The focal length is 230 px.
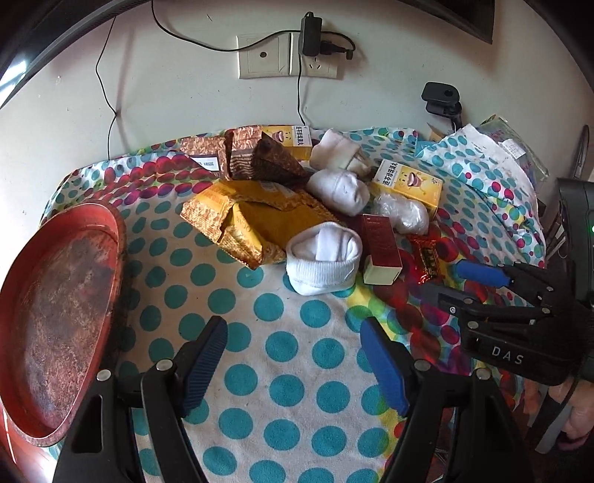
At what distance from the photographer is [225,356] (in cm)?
15.6

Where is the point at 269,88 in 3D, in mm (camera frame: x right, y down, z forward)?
(-40, -291, 315)

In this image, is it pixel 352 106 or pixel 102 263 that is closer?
pixel 102 263

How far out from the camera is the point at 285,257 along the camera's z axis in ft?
0.623

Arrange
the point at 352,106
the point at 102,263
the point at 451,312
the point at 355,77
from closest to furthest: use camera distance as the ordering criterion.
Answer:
the point at 451,312 → the point at 102,263 → the point at 355,77 → the point at 352,106

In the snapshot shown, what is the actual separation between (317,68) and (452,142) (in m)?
0.296

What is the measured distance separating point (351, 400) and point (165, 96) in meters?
0.488

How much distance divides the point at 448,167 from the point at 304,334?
1.255ft

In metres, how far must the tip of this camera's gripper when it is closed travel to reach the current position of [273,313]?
0.052

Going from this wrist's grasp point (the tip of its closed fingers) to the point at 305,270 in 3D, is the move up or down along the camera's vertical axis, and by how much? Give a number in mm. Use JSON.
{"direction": "up", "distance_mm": 25}

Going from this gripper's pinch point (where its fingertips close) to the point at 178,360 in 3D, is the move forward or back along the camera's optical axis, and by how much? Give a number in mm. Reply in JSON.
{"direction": "back", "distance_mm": 58}

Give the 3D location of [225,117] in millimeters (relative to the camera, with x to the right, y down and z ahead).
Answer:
(-122, -250, 341)

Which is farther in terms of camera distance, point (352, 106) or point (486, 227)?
point (352, 106)

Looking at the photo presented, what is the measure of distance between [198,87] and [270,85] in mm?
124

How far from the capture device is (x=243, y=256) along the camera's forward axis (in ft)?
0.502

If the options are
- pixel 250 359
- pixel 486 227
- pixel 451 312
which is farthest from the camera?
pixel 486 227

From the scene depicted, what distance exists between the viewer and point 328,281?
6.70 inches

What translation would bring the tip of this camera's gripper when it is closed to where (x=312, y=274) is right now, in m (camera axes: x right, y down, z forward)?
(0.015, -0.022, 0.036)

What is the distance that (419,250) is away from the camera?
20.5cm

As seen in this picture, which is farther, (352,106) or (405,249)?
(352,106)

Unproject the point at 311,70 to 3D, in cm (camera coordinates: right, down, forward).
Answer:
(3.1, -31.6, 29.0)

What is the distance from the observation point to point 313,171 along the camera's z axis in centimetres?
29.9

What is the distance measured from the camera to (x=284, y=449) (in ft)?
0.376

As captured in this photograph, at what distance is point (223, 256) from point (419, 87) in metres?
0.497

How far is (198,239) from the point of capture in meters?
0.226

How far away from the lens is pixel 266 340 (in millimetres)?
165

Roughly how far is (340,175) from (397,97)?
31.3cm
